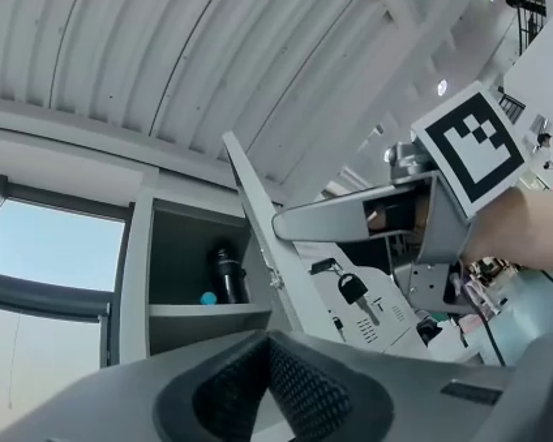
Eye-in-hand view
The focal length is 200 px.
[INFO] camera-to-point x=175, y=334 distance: 0.326 m
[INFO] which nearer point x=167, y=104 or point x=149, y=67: point x=149, y=67
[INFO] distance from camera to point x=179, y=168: 1.209 m
